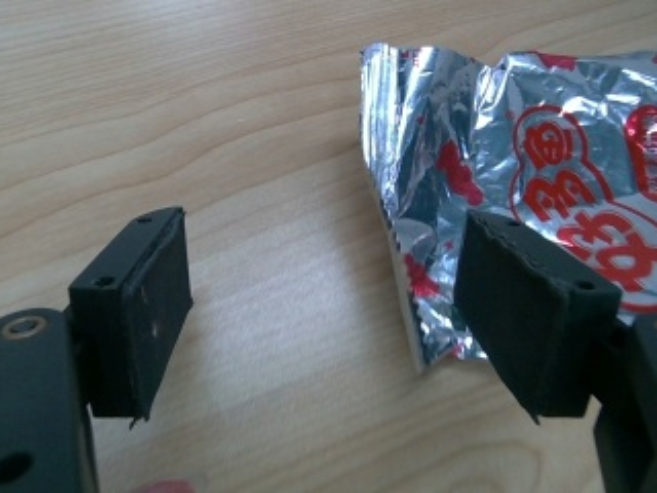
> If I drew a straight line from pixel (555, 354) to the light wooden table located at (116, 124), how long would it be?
approx. 13.5 centimetres
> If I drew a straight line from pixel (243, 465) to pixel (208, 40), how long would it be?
approx. 14.2 centimetres
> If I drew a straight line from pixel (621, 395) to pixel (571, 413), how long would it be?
approx. 1.2 centimetres
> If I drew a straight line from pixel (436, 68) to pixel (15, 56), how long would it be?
approx. 14.0 centimetres
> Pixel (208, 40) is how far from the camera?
approx. 16.1 centimetres
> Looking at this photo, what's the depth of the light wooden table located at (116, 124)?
approx. 13.8 centimetres
